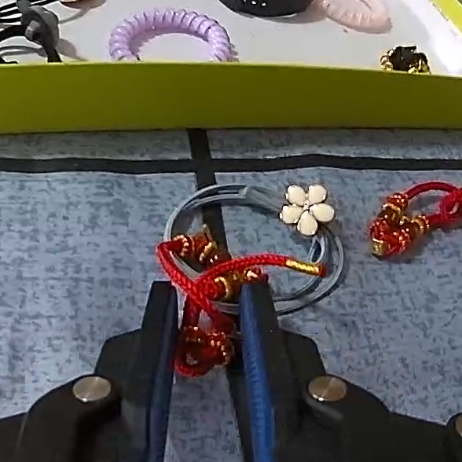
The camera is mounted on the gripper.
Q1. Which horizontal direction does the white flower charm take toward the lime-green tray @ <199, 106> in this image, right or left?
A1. Left

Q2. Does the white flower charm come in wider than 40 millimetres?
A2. No

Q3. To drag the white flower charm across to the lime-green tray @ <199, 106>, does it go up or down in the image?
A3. Up

